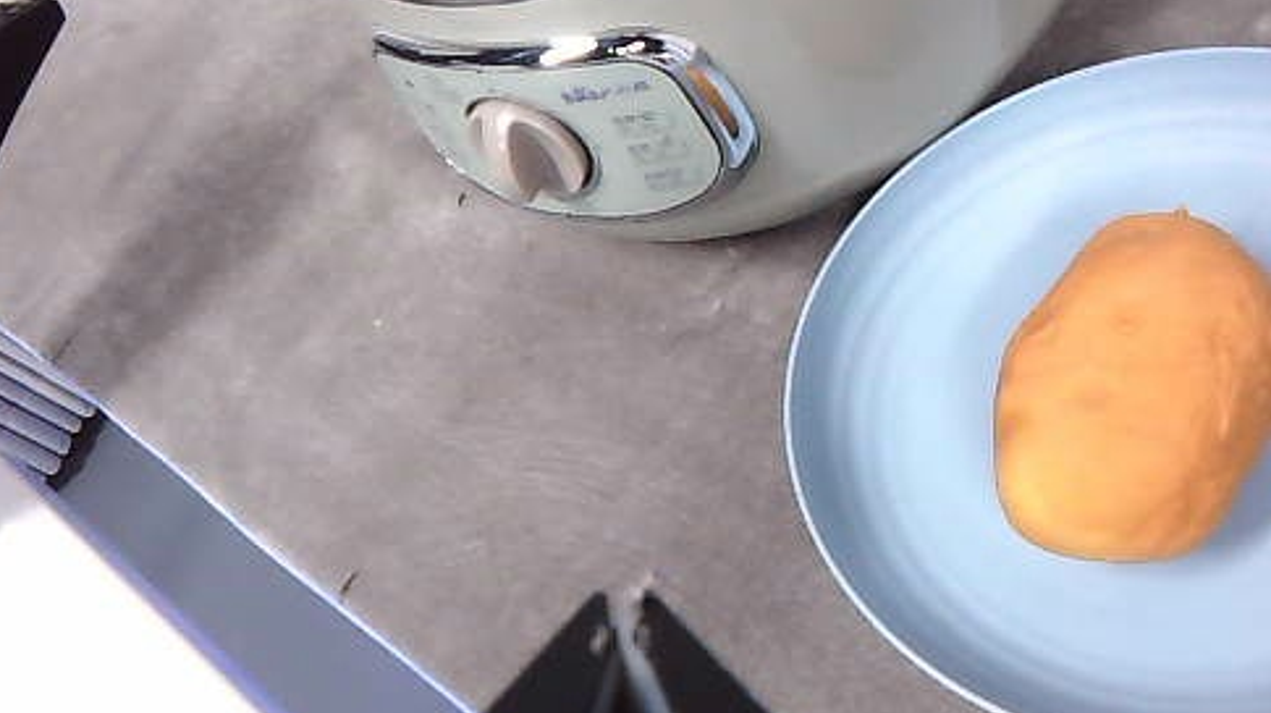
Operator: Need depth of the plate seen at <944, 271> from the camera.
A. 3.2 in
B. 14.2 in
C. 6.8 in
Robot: B.
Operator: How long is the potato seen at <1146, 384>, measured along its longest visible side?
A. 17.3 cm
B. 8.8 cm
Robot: B.
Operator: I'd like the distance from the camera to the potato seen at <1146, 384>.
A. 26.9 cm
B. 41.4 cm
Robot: A.
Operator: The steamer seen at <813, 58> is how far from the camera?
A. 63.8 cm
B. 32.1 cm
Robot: B.
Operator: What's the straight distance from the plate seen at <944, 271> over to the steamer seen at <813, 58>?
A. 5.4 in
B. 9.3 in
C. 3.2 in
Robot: C.
